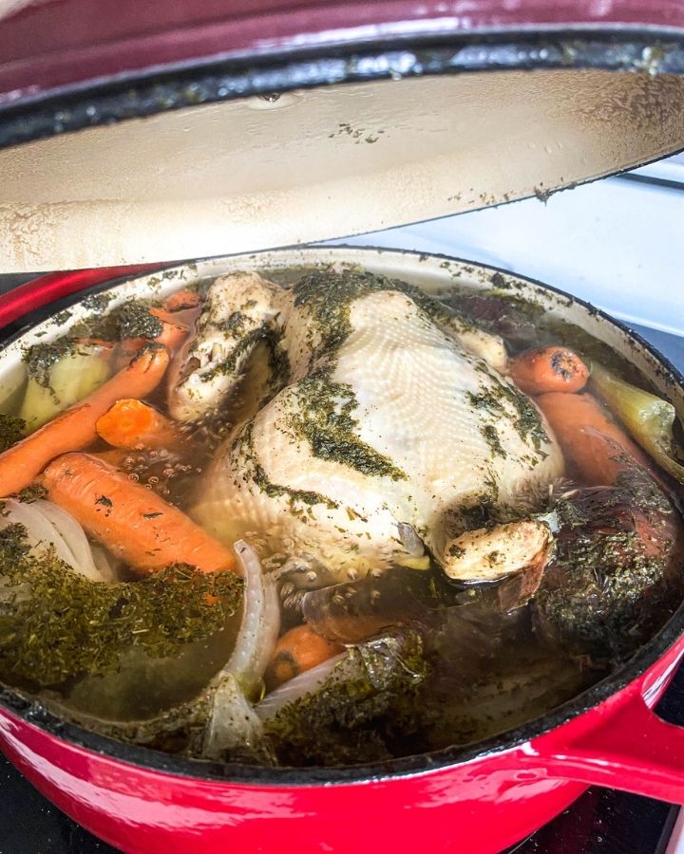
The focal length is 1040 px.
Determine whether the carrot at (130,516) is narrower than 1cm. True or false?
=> false
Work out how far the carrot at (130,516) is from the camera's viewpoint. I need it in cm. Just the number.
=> 39
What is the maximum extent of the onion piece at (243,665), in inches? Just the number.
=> 3
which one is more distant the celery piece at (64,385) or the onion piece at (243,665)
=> celery piece
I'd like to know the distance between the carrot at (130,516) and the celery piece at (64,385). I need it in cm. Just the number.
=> 9
